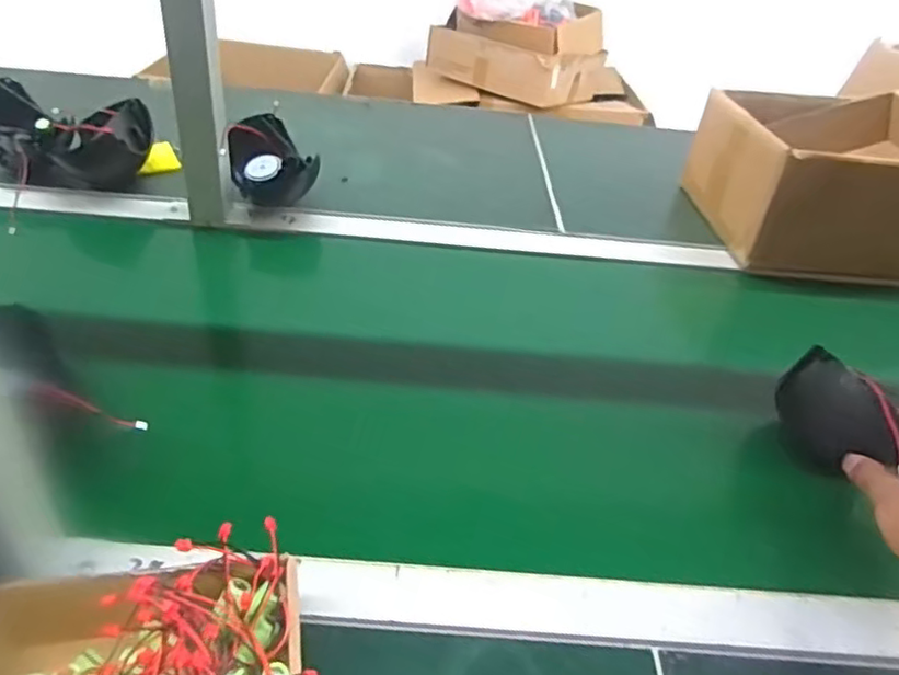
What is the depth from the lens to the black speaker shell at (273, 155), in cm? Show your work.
Opposite edges: (271, 112), (271, 209)
Physical size parallel to the image plane ≈ 11.6 cm
Size in the image = 209 − 112 = 97 px
Focal length ≈ 680 px
Distance from the camera = focal length × physical size ÷ size in the image = 680 × 11.6 ÷ 97 = 81.3 cm
